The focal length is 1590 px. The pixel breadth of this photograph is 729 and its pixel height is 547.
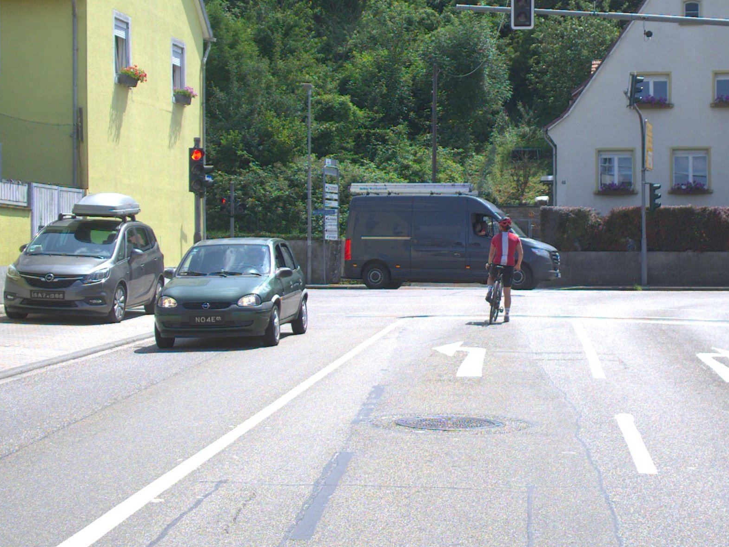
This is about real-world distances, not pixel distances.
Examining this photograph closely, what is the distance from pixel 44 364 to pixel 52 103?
14.1 meters

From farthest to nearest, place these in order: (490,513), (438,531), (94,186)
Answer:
1. (94,186)
2. (490,513)
3. (438,531)

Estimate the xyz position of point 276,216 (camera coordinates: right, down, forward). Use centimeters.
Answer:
(-302, -192, 5459)

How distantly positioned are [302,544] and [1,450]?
12.7 ft

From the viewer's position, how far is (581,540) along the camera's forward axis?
8.19 meters

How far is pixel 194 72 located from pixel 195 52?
46cm

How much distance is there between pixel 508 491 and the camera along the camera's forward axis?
9561mm

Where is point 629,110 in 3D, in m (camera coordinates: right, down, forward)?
(9.21, -5.65, 55.28)

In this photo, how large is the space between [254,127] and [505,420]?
1809 inches

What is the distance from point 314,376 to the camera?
16.6 meters

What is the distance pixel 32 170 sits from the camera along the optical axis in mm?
31374

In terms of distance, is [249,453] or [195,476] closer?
[195,476]

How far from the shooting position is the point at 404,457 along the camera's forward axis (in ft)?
35.4

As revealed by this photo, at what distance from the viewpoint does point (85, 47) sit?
3098 centimetres

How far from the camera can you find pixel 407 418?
1296cm

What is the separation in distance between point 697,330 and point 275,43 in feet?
169

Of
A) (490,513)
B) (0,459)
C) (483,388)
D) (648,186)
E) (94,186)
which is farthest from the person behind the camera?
(648,186)

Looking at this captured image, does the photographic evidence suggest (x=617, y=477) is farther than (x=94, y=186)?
No

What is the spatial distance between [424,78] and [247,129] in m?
20.5

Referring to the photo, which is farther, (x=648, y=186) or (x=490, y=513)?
(x=648, y=186)

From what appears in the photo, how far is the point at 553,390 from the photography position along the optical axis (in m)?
15.4

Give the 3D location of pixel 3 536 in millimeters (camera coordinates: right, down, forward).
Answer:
(-1814, 1309, 8022)

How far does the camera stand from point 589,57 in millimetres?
79325
